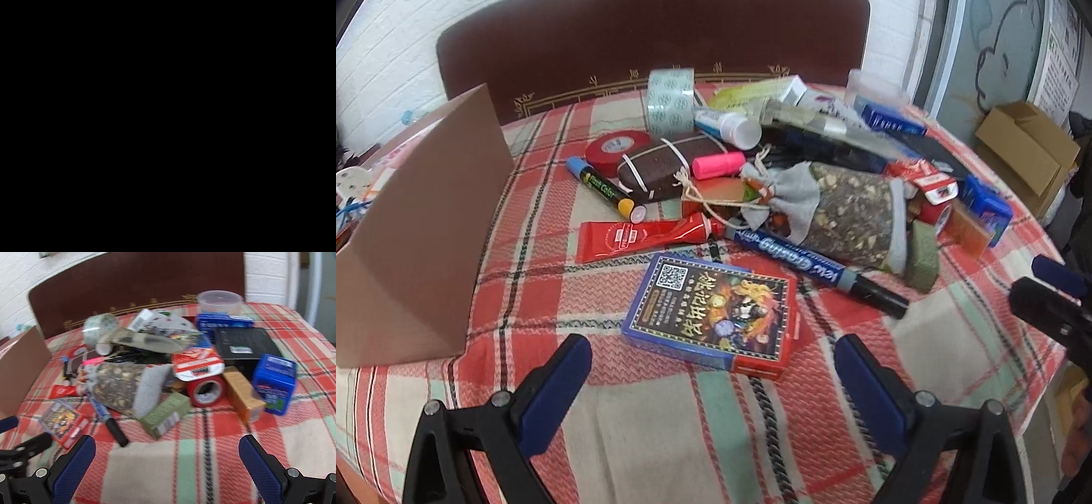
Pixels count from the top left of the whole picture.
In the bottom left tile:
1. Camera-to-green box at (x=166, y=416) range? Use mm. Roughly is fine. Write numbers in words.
one hundred eighty-eight millimetres
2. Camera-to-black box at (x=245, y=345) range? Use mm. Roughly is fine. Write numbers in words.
two hundred thirty-seven millimetres
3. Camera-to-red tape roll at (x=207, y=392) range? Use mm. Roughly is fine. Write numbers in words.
two hundred nineteen millimetres
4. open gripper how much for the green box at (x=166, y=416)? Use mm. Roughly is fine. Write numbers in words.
thirty-one millimetres
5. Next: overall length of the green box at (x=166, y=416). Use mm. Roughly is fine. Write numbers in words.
sixty-three millimetres
